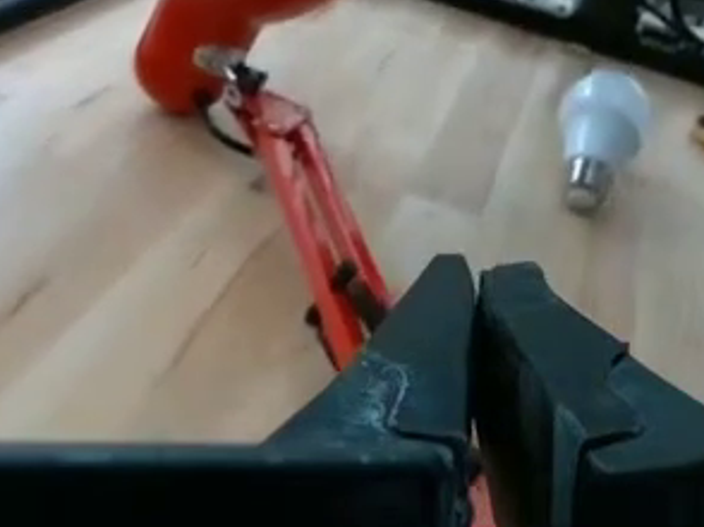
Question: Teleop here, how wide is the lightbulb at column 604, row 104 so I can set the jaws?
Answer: I'd put it at 4.9 cm.

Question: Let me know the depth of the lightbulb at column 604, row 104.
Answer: 48.4 cm or so.

